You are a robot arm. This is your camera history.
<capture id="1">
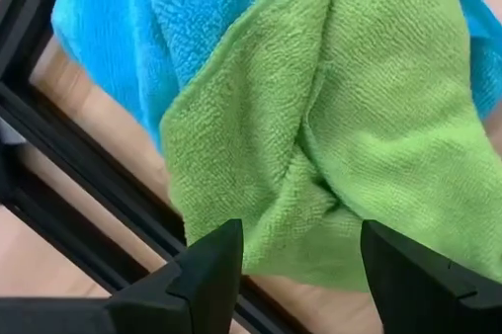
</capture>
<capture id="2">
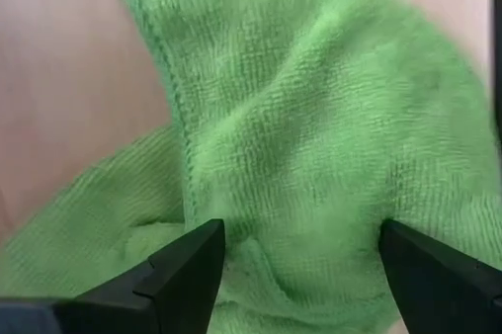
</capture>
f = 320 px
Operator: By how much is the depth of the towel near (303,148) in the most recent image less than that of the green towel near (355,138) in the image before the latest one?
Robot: 24 millimetres
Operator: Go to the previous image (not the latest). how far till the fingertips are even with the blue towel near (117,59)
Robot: 75 millimetres
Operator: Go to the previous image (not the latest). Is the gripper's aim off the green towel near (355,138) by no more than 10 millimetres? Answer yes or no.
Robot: No
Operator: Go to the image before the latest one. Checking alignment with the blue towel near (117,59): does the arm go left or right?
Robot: Left
